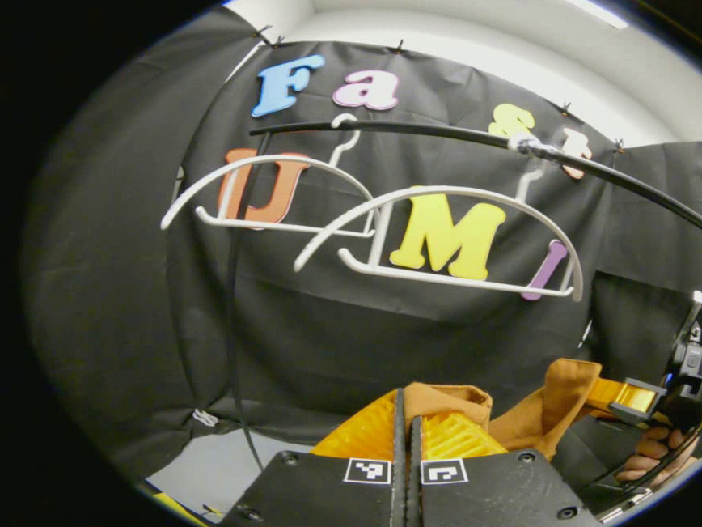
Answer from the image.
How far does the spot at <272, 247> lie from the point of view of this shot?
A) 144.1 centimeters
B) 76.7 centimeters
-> B) 76.7 centimeters
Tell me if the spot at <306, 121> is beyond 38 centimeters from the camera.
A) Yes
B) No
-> A) Yes
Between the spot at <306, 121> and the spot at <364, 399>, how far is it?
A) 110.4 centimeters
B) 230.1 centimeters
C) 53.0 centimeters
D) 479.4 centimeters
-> A) 110.4 centimeters
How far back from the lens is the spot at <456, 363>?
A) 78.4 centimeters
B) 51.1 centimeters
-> A) 78.4 centimeters
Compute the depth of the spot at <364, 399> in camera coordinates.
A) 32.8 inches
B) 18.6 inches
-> A) 32.8 inches
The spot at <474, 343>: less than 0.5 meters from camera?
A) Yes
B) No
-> B) No
